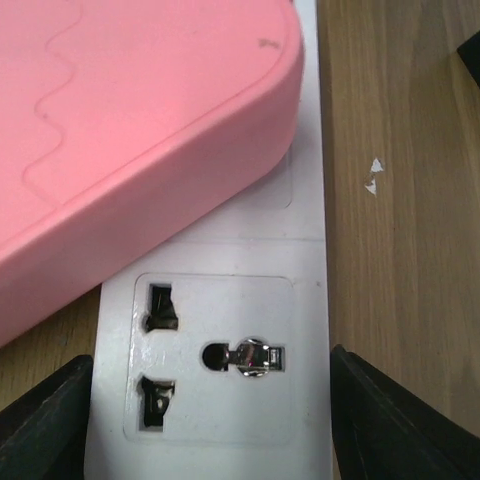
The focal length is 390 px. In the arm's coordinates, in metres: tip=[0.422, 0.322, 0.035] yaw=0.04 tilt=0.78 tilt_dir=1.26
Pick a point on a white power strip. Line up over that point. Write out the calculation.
White power strip: pixel (211, 390)
Where the gripper would land: (216, 376)
Gap right in the picture ≈ -0.006 m
Gap up in the picture ≈ -0.002 m
Picture right, in the arm's axes = (cos(yaw), sin(yaw)) = (cos(0.04), sin(0.04)) = (0.999, 0.040)
Picture up, in the arm's axes = (-sin(yaw), cos(yaw)) = (-0.040, 0.999)
Move = gap right * picture right + gap up * picture up = -0.006 * (0.999, 0.040) + (-0.002) * (-0.040, 0.999) = (-0.006, -0.002) m
Goal = tip + move = (0.422, 0.322) + (-0.006, -0.002) = (0.416, 0.320) m
Length of the move = sqrt((-0.006)^2 + (-0.002)^2) = 0.006 m
Lined up already (within 0.02 m)? 0.006 < 0.02, so yes
